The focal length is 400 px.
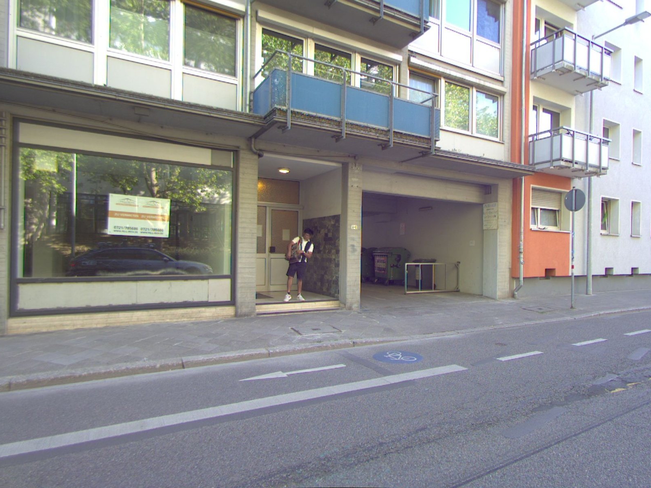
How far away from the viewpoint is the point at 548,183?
12.8 m

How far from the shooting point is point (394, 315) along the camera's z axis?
8.73 metres

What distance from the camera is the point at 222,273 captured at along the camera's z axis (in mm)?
8231

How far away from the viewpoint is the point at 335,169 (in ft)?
32.3

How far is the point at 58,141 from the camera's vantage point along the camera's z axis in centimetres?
697

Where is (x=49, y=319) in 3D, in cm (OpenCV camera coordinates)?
(-457, 120, 690)

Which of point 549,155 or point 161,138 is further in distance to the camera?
point 549,155

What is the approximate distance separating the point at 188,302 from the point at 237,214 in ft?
6.27

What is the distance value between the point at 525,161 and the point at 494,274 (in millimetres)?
3554

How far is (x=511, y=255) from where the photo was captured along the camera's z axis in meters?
12.0

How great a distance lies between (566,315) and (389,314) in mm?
4567

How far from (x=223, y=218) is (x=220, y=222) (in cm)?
12

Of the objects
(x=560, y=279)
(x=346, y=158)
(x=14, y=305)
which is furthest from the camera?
(x=560, y=279)

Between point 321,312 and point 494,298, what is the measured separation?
5.80m

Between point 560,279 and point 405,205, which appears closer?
point 560,279

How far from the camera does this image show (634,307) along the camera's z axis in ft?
35.9

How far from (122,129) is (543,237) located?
39.6 ft

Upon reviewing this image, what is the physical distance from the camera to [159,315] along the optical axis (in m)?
7.65

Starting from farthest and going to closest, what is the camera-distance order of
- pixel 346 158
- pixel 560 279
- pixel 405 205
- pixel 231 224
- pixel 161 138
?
1. pixel 405 205
2. pixel 560 279
3. pixel 346 158
4. pixel 231 224
5. pixel 161 138

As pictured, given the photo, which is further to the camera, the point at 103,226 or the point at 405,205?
the point at 405,205

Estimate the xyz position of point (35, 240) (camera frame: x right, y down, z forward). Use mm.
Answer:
(-7717, -73, 11087)

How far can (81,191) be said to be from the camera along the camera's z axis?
16.0 meters

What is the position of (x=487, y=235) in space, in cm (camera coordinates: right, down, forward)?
(501, -25, 1213)
